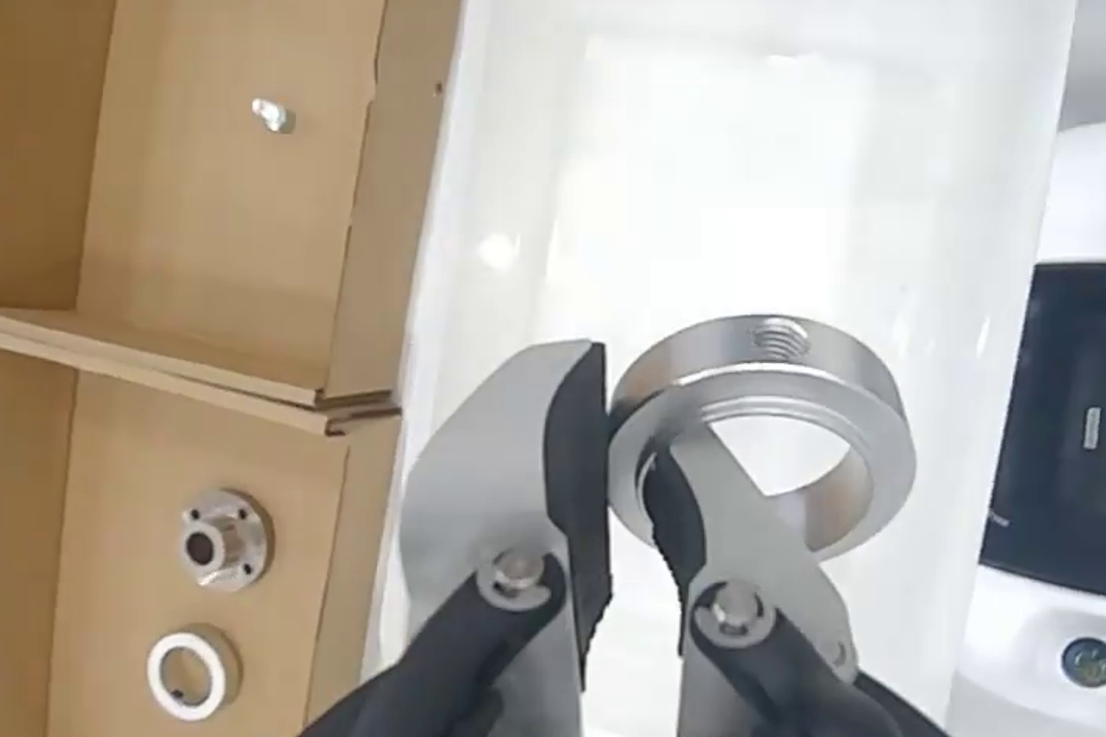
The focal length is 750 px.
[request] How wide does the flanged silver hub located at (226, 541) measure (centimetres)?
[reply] 4.8cm
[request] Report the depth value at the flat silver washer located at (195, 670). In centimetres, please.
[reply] 41.6cm
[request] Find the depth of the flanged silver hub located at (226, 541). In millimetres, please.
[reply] 385mm
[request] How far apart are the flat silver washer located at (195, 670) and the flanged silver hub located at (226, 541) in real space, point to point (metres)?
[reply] 0.092m
